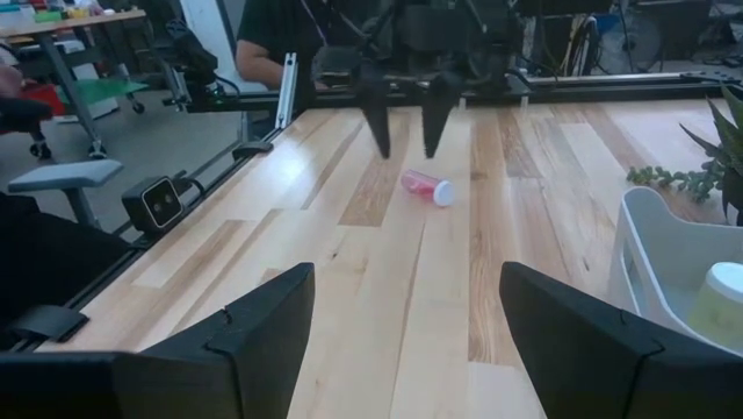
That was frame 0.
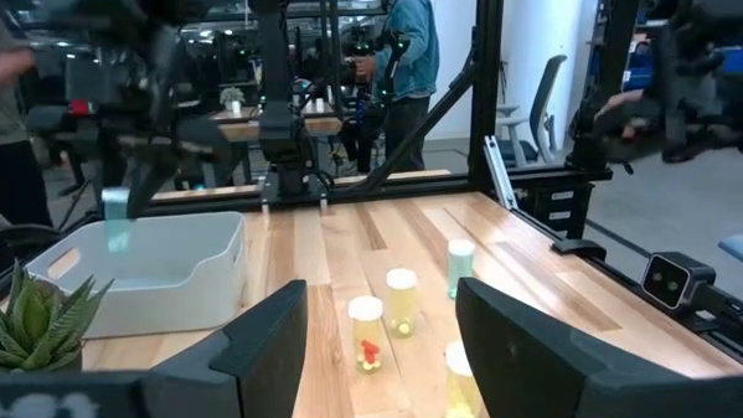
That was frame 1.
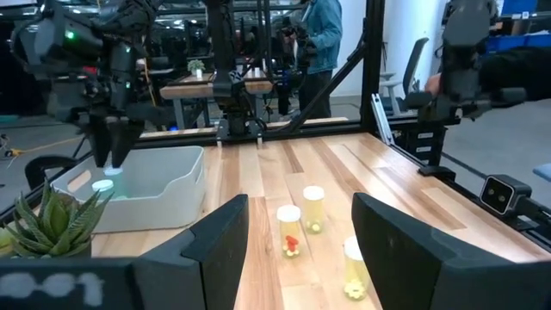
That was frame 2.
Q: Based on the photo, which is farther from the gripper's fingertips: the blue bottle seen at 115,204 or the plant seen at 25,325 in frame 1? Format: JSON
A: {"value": "blue bottle"}
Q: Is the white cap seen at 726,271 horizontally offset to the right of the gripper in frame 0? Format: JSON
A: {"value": true}
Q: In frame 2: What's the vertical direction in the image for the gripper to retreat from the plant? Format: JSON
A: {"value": "up"}
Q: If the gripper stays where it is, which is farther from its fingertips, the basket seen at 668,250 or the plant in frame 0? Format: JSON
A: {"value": "plant"}
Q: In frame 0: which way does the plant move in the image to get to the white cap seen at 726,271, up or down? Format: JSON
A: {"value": "down"}
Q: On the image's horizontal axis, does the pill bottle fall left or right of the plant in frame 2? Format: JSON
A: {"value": "right"}
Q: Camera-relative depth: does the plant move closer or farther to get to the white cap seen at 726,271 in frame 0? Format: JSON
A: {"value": "closer"}
